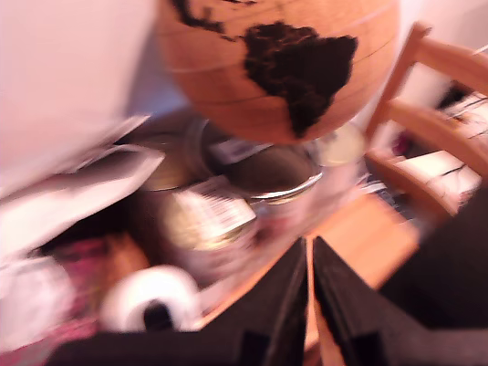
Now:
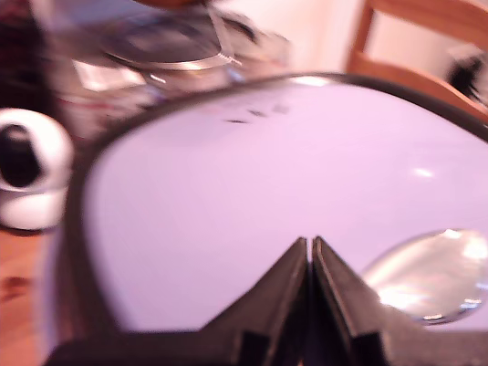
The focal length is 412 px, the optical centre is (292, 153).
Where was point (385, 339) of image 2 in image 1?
on the gripper
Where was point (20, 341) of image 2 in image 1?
out of view
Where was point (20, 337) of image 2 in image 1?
out of view
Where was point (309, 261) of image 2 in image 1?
on the gripper
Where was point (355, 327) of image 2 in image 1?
on the gripper
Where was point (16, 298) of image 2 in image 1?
out of view
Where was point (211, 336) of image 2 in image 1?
on the gripper
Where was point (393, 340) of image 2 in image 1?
on the gripper
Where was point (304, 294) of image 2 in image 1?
on the gripper
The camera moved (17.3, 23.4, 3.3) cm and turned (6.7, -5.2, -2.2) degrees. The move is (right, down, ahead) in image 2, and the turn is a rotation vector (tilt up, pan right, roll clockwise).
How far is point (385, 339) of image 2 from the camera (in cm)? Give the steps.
Same point in image 1: it moves with the camera, so can't triangulate
Estimated depth ~ 5.6 cm
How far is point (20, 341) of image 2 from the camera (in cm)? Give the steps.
Same point in image 1: out of view, so can't triangulate
Estimated depth ~ 31.3 cm
